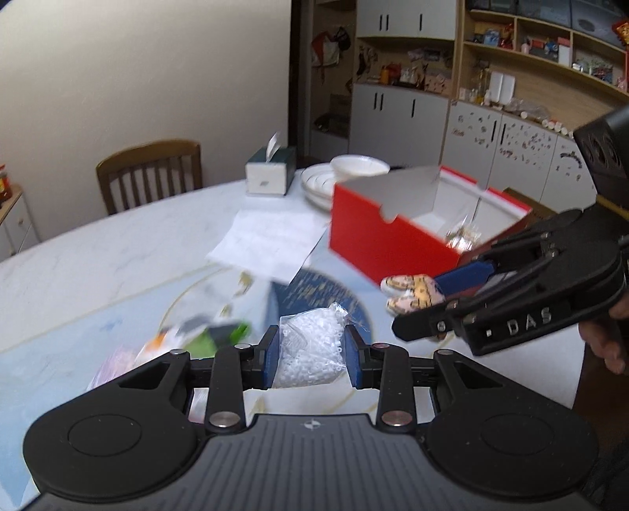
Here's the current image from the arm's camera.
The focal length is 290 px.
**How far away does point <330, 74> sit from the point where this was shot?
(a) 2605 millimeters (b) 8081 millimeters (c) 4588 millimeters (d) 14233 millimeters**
(a) 2605 millimeters

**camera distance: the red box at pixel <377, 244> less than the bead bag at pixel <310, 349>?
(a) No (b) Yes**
(a) No

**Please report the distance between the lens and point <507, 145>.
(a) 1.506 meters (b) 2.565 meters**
(a) 1.506 meters

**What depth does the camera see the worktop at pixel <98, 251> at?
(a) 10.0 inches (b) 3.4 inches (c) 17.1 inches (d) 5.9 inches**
(c) 17.1 inches

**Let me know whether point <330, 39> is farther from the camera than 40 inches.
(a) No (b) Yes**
(b) Yes

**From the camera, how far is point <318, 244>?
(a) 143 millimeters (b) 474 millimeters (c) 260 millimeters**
(b) 474 millimeters

